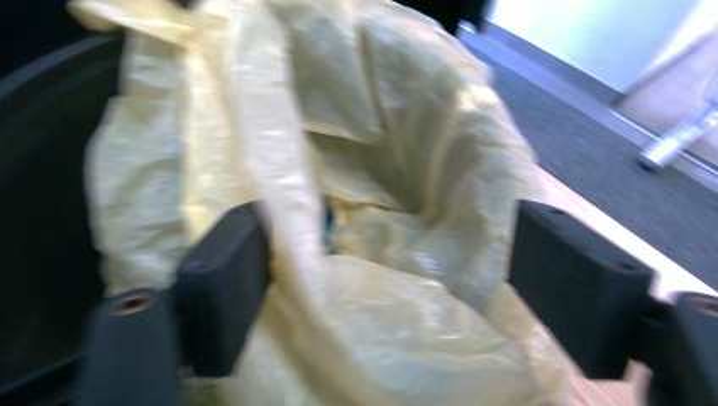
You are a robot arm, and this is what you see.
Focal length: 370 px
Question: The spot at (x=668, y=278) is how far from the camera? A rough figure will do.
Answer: 42 cm

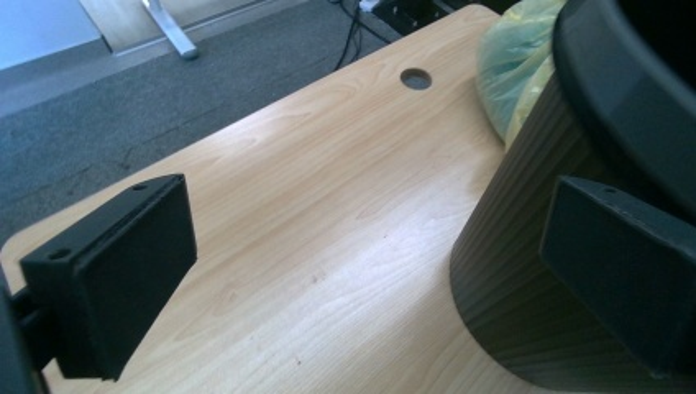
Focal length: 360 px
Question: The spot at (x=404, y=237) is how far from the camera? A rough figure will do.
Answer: 40 cm

